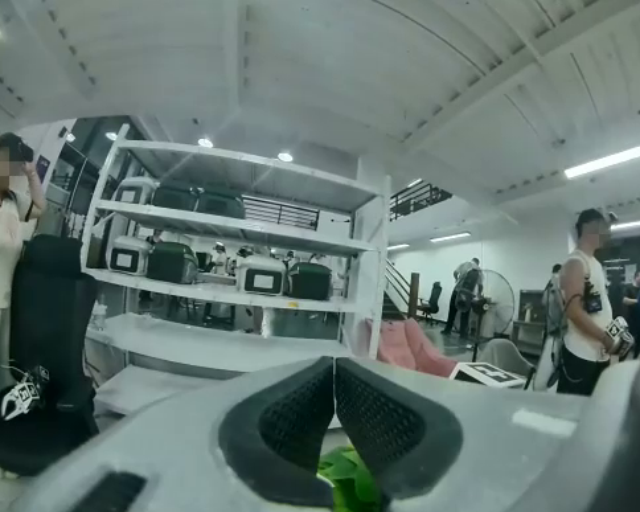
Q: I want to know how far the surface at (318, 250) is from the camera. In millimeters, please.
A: 1734 mm
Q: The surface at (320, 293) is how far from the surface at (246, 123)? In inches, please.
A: 73.1 in
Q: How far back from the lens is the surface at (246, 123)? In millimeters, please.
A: 1807 mm
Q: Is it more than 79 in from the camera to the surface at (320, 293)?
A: no
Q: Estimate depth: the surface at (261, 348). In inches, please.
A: 52.8 in
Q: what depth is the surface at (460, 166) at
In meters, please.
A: 2.292 m
